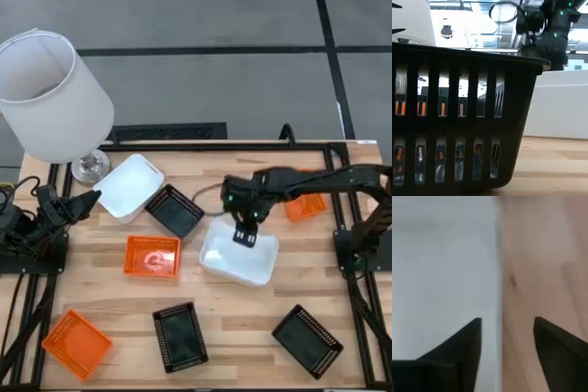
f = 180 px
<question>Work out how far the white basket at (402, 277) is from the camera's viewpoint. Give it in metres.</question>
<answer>~0.221 m</answer>
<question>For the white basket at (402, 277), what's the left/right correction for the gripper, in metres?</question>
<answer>left: 0.121 m</answer>
